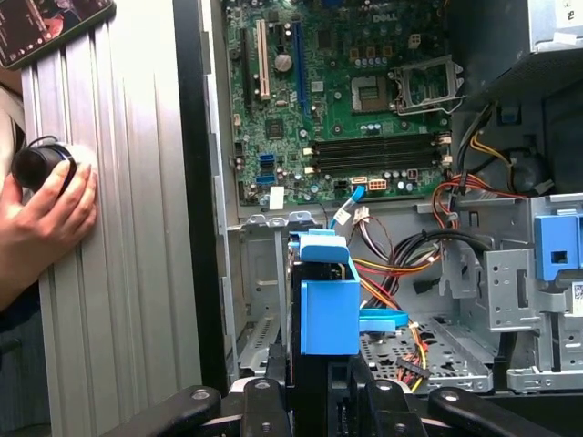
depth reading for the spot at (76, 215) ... 0.422 m.
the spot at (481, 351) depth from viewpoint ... 0.330 m.
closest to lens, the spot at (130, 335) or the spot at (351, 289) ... The spot at (351, 289).
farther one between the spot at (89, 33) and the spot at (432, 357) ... The spot at (89, 33).
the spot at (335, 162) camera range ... 0.407 m.
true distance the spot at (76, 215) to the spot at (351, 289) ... 0.410 m.
